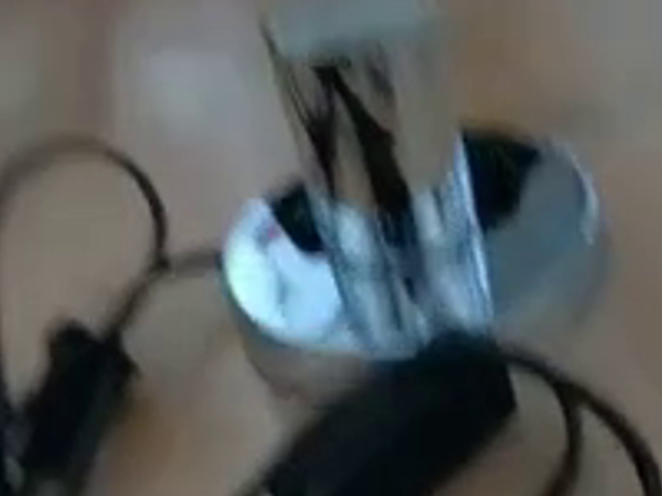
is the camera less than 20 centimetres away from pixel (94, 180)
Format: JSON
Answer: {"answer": false}
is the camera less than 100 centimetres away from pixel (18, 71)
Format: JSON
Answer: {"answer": true}
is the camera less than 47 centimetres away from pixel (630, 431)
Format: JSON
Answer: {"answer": true}
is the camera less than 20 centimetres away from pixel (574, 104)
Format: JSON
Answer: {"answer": false}
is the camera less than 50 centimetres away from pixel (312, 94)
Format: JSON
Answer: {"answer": true}
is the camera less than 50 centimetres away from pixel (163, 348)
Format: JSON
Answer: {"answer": true}
